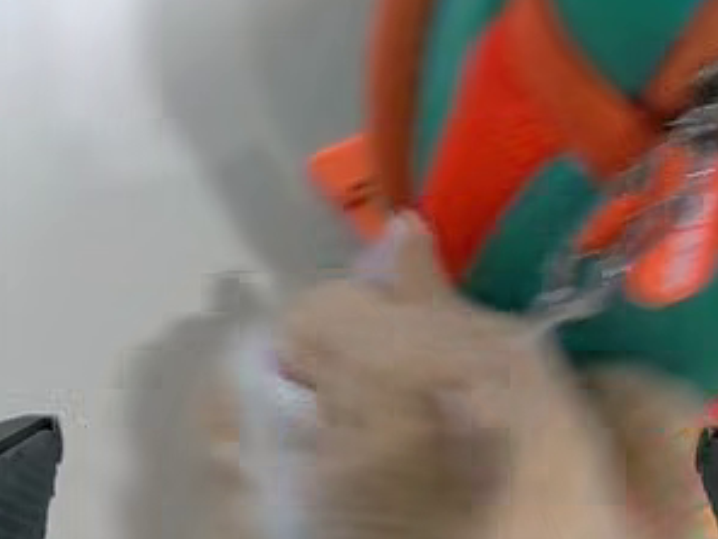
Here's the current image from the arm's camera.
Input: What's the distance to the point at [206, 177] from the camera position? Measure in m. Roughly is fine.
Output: 0.25 metres, roughly.
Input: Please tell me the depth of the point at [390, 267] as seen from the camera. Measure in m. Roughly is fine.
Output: Roughly 0.15 metres from the viewpoint.
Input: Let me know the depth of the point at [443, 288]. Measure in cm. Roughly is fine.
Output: 15 centimetres or so.
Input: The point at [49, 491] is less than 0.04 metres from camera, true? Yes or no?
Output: no
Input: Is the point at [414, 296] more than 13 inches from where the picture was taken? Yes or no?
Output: no
